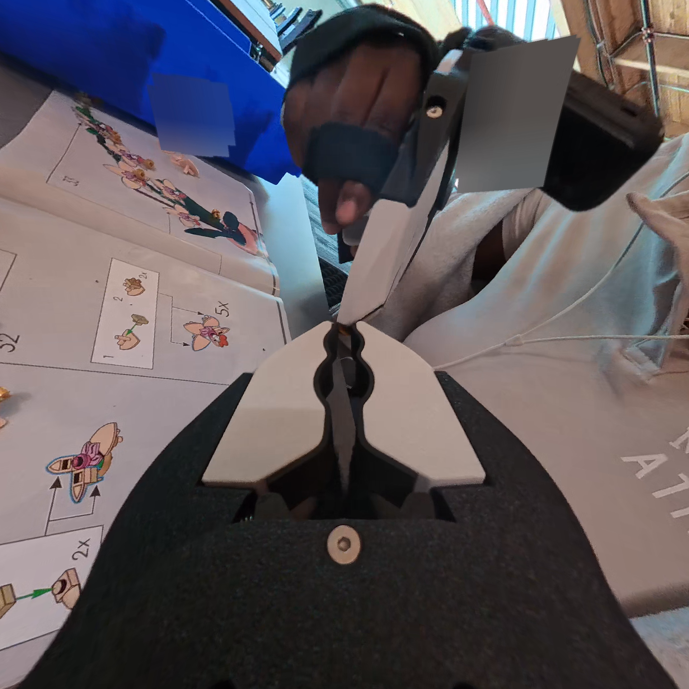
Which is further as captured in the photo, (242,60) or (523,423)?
(242,60)

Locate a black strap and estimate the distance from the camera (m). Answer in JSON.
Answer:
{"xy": [353, 154], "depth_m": 0.131}

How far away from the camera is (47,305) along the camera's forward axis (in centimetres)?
13.5

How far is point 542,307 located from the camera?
214 millimetres

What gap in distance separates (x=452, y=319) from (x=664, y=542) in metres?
0.177

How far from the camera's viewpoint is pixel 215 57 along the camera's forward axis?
0.259 metres

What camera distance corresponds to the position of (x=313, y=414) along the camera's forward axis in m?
0.080

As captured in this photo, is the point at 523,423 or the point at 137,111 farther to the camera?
the point at 137,111

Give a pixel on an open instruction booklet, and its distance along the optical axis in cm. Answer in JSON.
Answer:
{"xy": [123, 298], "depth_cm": 16.2}

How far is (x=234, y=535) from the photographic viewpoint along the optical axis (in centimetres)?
5.1

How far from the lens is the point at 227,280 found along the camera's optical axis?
23.1cm

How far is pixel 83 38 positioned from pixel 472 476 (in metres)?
0.373

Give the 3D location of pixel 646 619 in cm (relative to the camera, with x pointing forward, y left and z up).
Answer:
(12.3, -12.8, -11.7)

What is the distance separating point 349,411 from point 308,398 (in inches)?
6.11

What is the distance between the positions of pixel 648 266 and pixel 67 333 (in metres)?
0.322

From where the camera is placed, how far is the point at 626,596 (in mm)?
130

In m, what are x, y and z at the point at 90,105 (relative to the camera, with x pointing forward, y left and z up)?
(0.249, 0.219, 0.206)

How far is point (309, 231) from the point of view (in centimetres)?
42.2

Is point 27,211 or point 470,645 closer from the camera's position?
point 470,645
